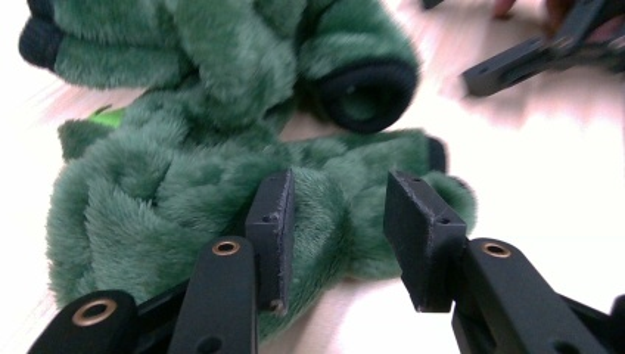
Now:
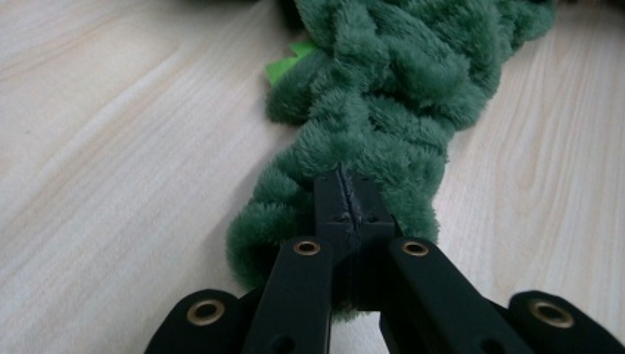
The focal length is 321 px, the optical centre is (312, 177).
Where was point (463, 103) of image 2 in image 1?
hidden
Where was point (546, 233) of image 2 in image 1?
hidden
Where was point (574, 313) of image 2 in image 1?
on the gripper
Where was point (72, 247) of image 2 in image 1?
out of view
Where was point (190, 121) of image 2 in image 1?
hidden
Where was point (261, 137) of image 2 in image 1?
hidden
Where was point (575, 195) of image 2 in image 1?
hidden
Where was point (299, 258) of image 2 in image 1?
on the gripper
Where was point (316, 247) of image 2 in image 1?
on the gripper
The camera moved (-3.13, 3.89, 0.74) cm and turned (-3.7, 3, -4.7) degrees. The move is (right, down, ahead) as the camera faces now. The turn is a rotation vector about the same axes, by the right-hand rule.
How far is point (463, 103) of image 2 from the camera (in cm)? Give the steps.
In image 1: hidden, so can't triangulate
Estimated depth ~ 11.9 cm
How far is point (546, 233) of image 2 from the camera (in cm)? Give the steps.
In image 1: hidden, so can't triangulate
Estimated depth ~ 13.7 cm
